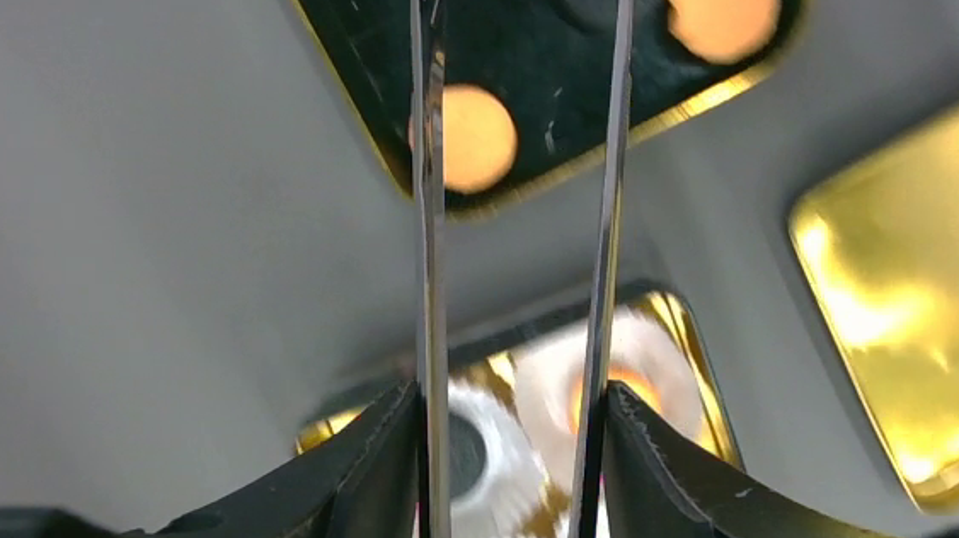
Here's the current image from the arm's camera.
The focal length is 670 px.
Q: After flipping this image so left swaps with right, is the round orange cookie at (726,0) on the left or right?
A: left
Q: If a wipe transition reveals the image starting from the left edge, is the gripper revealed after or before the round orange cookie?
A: before
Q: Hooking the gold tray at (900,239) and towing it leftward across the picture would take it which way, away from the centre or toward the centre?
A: toward the centre
